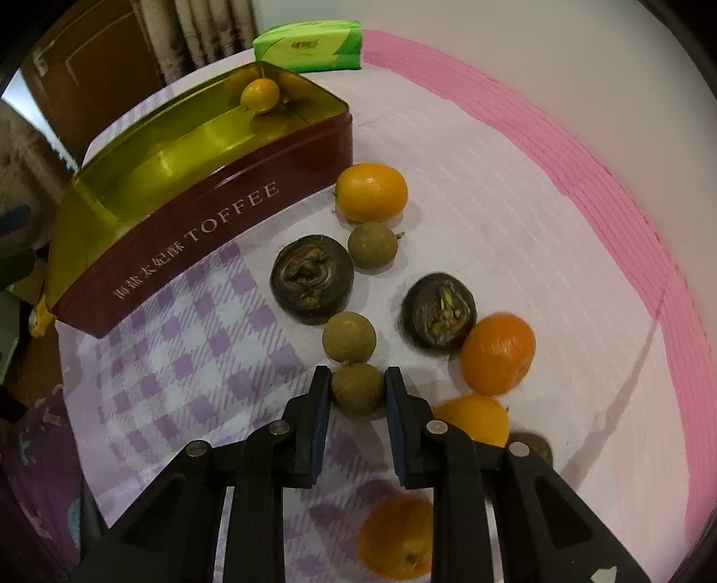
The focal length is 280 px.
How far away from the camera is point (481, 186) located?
0.561 feet

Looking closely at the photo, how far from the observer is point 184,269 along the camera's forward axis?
14.6 cm

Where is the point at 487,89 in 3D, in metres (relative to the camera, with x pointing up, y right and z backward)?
(0.276, 0.168, -0.241)

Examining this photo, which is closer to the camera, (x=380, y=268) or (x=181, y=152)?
(x=380, y=268)

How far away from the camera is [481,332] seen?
0.107 metres

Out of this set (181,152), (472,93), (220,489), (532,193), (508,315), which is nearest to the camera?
(220,489)

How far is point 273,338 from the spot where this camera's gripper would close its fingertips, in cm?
4.7

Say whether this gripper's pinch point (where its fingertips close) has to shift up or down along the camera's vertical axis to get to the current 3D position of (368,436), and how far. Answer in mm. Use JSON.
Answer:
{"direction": "down", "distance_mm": 24}

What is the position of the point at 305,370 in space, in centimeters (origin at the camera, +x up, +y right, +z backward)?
(-3.1, -2.4, -12.7)

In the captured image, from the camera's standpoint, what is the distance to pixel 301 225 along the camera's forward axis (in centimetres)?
15.7

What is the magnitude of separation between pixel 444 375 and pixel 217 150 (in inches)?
9.60

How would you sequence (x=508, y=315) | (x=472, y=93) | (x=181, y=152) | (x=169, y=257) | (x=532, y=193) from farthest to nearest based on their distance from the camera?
1. (x=472, y=93)
2. (x=181, y=152)
3. (x=532, y=193)
4. (x=169, y=257)
5. (x=508, y=315)

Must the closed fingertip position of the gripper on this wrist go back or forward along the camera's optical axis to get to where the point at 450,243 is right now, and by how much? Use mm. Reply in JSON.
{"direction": "forward", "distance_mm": 23}

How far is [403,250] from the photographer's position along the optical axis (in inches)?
5.93

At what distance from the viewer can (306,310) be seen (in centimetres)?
12.3

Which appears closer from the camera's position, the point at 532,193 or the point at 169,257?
the point at 169,257

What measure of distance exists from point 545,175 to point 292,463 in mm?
270

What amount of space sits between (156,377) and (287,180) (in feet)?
0.449

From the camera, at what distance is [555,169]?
0.186m

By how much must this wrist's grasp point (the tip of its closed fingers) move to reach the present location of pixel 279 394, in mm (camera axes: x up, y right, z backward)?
(-6, -37, 6)

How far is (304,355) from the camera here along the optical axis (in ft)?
0.426

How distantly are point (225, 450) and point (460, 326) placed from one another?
0.343 ft

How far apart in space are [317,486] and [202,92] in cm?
32.7

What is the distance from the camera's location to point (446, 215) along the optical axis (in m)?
0.160

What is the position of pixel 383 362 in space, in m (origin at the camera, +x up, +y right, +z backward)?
(-0.027, 0.013, -0.129)

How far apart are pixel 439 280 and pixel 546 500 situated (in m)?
0.099

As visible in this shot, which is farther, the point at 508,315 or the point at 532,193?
the point at 532,193
